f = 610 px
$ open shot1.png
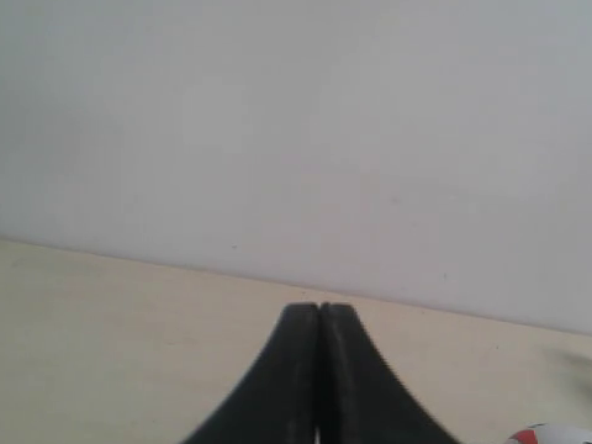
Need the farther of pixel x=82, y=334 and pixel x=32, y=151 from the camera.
Pixel x=32, y=151
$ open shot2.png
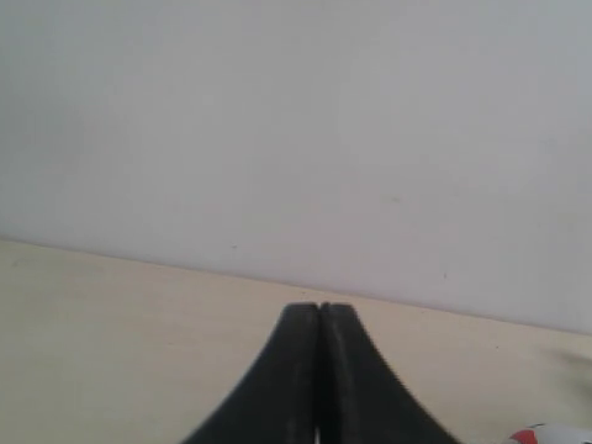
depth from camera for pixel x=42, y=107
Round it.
0.65 m
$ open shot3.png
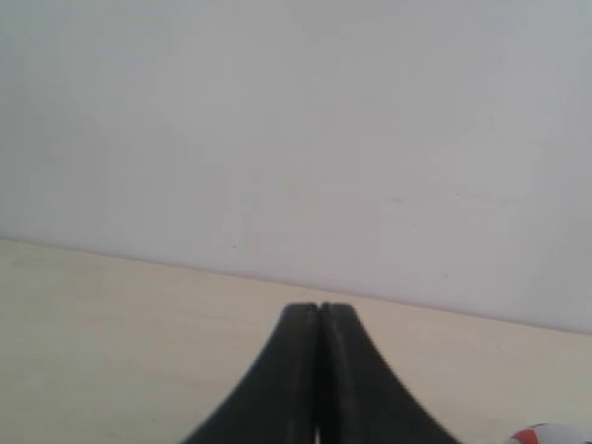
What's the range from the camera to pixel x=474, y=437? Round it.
0.52 m
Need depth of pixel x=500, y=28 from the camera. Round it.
0.60 m
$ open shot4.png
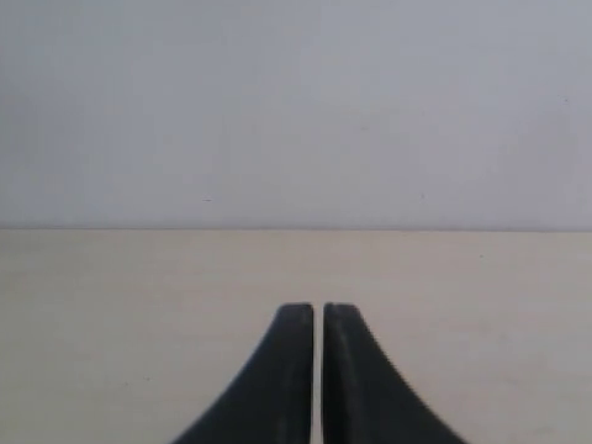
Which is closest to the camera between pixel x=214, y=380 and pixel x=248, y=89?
Pixel x=214, y=380
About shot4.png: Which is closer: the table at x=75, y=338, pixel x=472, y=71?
The table at x=75, y=338
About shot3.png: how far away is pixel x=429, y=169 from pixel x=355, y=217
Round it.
0.10 m
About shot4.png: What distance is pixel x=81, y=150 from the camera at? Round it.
0.67 m
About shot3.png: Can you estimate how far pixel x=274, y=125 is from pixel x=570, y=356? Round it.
0.42 m
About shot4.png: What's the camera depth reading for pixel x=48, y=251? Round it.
0.65 m
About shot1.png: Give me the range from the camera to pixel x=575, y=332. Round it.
0.74 m
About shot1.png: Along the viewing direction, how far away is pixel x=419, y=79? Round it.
0.62 m
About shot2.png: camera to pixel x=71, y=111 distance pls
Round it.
0.65 m
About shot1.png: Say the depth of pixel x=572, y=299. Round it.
0.73 m
